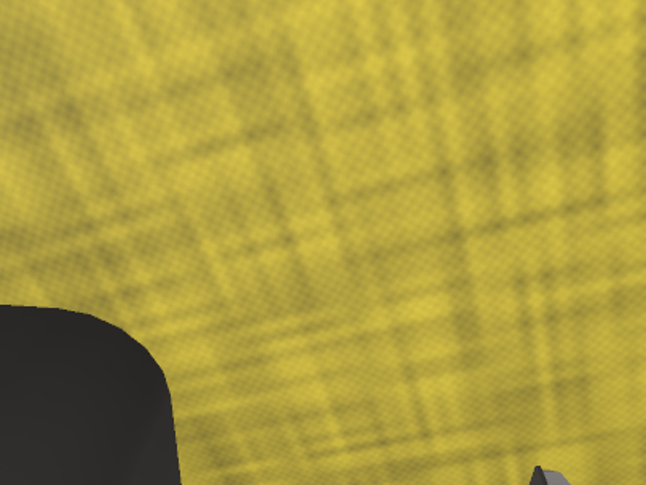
Question: is the point at [608, 50] more right than the gripper fingers
A: No
B: Yes
Answer: B

Question: What horizontal-and-vertical displacement aligns the gripper with the point at [356, 134]?
A: right by 0.5 centimetres, up by 6.8 centimetres
B: right by 0.5 centimetres, down by 6.8 centimetres
Answer: A

Question: Along the tool's up/down axis, how far is the point at [608, 50] from the gripper's pointing line?
A: up by 8.1 centimetres
B: down by 8.1 centimetres
Answer: A

Question: How much reach is still needed along the approach axis to get level with the point at [608, 50] in cm?
Answer: 0.8 centimetres

Question: How far ahead along the tool axis is the point at [356, 134] from the TCP in cm?
Answer: 0.9 centimetres

